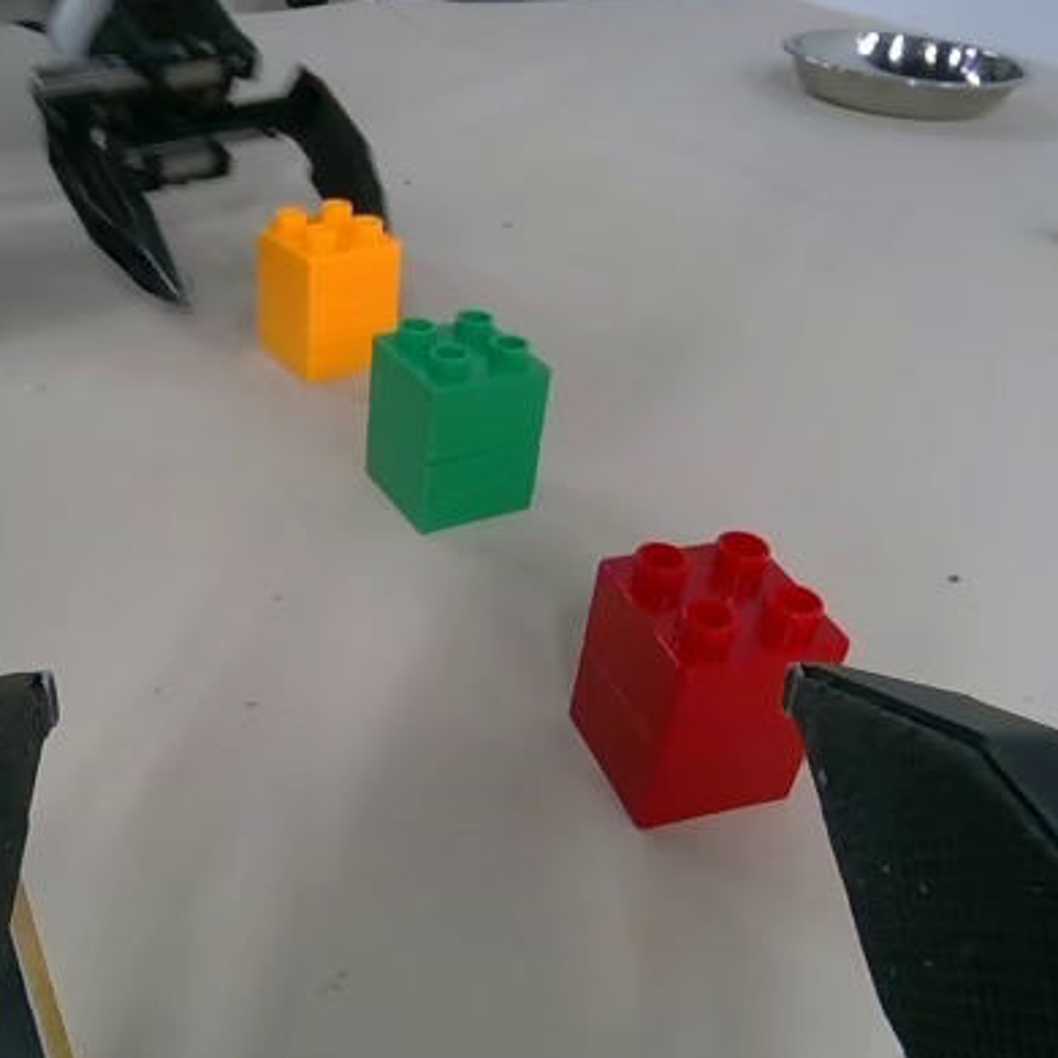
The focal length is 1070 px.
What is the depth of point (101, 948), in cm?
16.5
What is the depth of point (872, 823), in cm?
8.9
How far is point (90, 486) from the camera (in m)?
0.269
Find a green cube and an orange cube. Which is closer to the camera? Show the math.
Green cube: at (457, 389), depth ≈ 23.8 cm
Orange cube: at (329, 267), depth ≈ 29.7 cm
Compare the depths: 23.8 < 29.7
Closer to the camera: green cube
